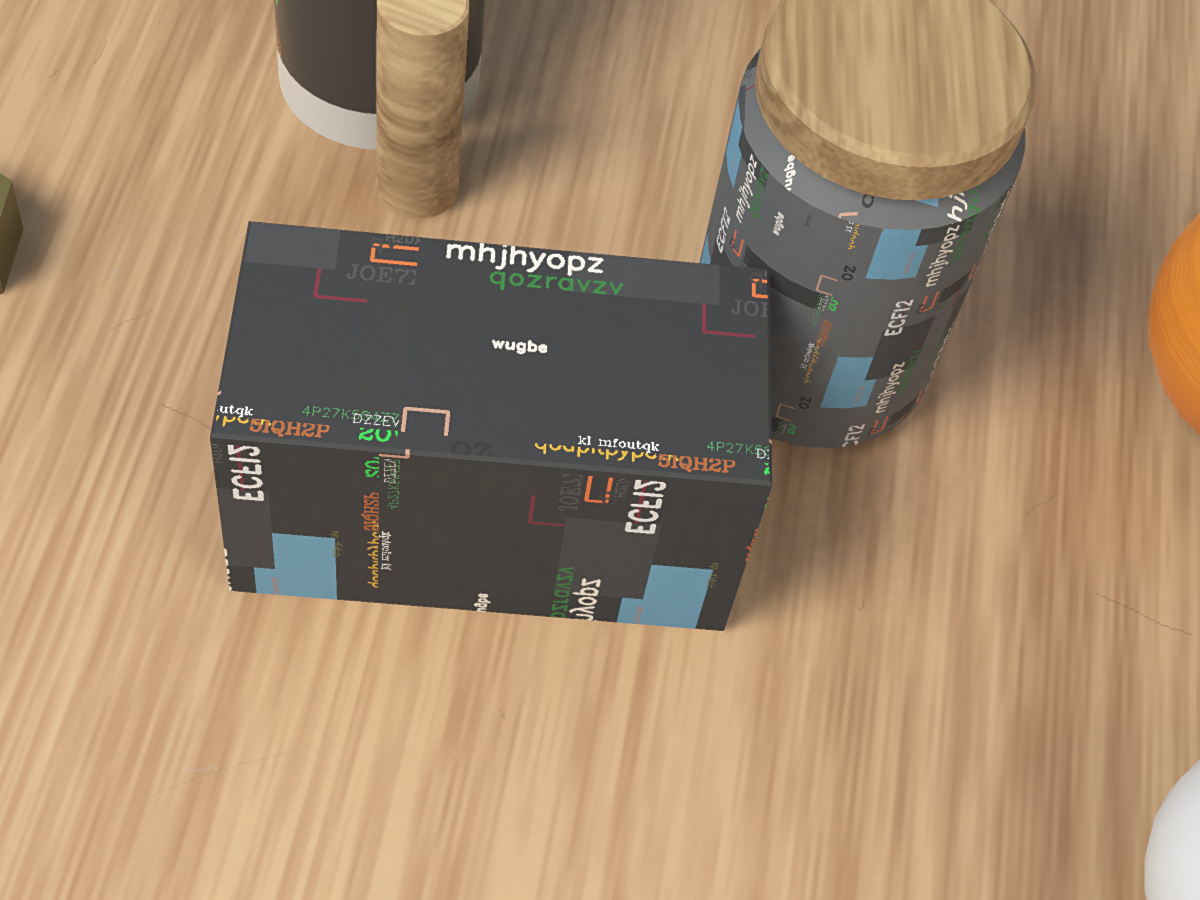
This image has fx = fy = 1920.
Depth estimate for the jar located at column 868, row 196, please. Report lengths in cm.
43 cm
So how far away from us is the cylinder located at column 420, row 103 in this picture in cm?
50 cm
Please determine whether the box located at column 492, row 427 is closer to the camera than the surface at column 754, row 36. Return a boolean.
True
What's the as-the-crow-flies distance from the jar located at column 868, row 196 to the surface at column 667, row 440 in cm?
7 cm
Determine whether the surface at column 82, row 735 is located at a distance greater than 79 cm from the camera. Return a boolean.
False
